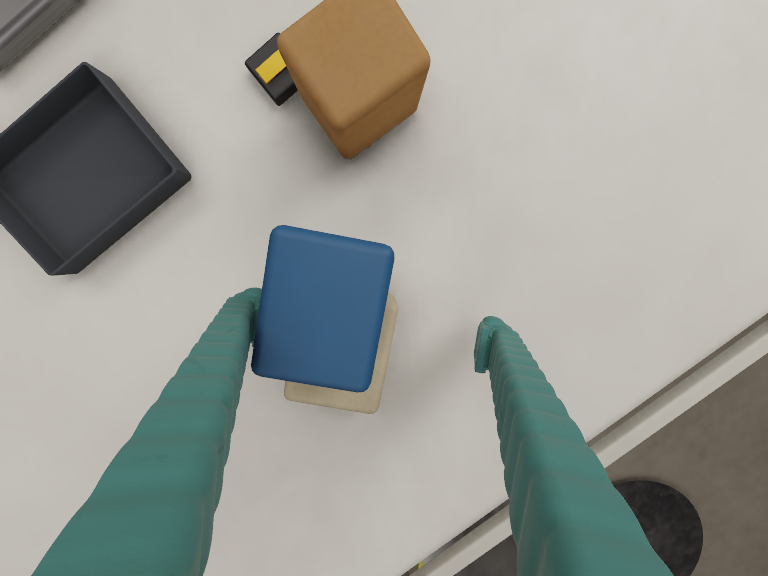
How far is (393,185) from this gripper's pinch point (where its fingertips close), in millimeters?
145

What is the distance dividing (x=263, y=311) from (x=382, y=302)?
0.244 ft

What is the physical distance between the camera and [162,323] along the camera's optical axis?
338 mm

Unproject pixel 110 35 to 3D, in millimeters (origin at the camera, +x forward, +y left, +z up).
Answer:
(304, 260, 240)

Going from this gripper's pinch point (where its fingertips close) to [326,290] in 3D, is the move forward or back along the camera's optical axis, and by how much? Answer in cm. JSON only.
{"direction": "back", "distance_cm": 10.2}

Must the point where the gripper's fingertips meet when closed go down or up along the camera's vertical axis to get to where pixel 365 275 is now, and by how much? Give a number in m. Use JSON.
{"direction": "up", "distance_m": 0.044}

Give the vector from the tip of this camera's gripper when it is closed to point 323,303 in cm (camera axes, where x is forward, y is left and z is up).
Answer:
(-10.1, 2.8, 2.7)

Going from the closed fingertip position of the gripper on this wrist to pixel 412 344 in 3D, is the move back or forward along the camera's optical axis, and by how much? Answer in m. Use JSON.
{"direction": "forward", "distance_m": 0.048}

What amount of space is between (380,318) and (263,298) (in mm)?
74

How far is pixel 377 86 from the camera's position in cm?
23.2

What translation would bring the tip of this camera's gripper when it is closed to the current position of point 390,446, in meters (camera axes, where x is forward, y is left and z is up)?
(0.061, -0.017, -0.143)

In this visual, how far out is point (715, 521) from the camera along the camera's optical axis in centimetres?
125.3

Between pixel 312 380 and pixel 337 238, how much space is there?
0.092 metres

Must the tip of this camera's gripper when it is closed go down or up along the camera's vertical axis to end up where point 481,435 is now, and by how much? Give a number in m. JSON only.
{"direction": "down", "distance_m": 0.131}

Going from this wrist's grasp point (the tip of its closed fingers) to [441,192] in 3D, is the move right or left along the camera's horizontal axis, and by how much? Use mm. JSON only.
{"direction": "right", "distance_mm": 69}

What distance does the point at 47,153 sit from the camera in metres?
0.312

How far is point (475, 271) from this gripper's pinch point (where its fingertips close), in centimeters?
12.7

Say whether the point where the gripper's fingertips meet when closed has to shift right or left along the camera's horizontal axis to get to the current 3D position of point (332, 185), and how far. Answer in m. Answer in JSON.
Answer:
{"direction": "left", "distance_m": 0.043}

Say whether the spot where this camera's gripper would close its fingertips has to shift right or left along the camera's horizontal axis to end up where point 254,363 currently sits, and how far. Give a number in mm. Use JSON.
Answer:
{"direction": "left", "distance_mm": 72}

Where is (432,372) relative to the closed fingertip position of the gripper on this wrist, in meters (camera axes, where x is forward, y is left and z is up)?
(0.052, -0.063, -0.057)
